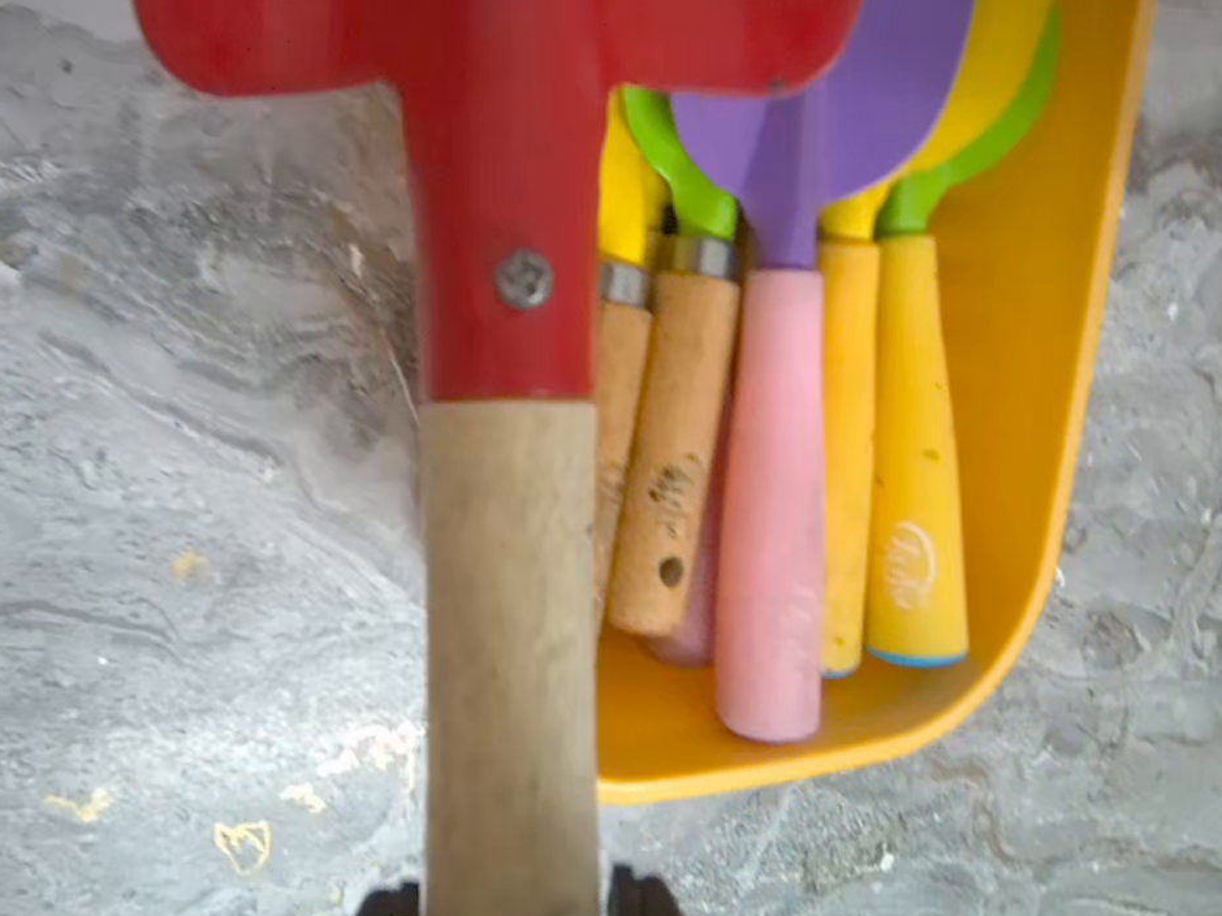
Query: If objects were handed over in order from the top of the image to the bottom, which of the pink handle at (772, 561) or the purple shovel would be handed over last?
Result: the pink handle
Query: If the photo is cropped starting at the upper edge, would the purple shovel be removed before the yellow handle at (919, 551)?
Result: yes
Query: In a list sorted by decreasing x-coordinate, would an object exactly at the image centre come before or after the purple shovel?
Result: after
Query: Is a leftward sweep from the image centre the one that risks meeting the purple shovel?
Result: no
